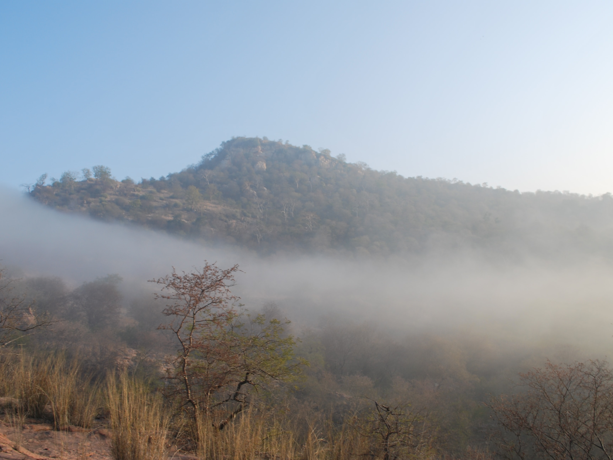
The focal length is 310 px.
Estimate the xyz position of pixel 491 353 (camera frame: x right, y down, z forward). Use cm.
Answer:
(1536, 1024, 2602)

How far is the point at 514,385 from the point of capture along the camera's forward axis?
2041cm

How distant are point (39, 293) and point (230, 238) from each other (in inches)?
1420

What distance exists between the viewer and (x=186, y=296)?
5.85 meters

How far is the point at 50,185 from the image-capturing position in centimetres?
7623

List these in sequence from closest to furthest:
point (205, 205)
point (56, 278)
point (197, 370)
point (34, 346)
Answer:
point (197, 370) → point (34, 346) → point (56, 278) → point (205, 205)

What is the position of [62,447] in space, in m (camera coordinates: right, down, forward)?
(-2.54, 2.26, 3.30)

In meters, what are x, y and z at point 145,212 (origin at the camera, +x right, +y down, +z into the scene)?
(-35.82, -3.85, 70.16)

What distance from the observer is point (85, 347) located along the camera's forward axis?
23.8 m

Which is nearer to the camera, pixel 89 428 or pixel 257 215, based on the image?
pixel 89 428

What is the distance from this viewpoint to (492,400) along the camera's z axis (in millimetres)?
15029

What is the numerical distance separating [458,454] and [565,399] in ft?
21.7

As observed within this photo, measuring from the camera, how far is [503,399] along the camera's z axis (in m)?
14.4

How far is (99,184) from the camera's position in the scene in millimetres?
79257

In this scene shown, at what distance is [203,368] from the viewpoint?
505 centimetres

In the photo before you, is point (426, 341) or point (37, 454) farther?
point (426, 341)

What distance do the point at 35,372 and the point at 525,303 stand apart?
5060 cm

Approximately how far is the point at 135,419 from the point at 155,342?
1090 inches

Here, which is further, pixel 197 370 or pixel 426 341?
pixel 426 341

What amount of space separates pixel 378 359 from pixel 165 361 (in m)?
24.9

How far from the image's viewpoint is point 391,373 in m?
25.8

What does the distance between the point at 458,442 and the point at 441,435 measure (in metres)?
3.27

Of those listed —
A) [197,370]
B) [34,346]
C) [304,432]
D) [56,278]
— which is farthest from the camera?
[56,278]
